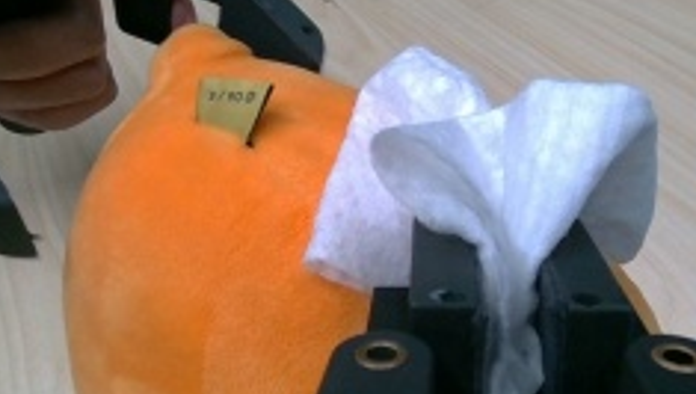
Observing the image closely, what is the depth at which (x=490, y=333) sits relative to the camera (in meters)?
0.08

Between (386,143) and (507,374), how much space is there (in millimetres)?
36

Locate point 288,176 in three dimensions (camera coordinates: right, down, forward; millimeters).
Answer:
(-9, -3, 102)

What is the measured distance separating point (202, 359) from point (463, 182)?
0.149 ft

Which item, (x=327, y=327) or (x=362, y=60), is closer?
(x=327, y=327)

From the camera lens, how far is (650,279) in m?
0.21

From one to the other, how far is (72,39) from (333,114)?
0.438ft

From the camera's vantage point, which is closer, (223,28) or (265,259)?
(265,259)

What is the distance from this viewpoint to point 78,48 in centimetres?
21.8

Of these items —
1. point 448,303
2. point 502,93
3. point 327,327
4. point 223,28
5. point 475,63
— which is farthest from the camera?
point 475,63

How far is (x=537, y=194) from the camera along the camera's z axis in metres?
0.09

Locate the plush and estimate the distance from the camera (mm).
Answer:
[199,279], 97 mm

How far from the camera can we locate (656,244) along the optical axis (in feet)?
0.72

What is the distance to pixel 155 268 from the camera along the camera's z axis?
0.10 metres

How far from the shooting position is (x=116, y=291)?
10.0cm

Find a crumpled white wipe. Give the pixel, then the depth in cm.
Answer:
(510, 161), 9.2 cm

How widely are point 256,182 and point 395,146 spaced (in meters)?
0.02

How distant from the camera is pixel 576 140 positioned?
90 millimetres

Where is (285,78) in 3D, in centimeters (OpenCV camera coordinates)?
(-1.2, -2.4, 13.2)
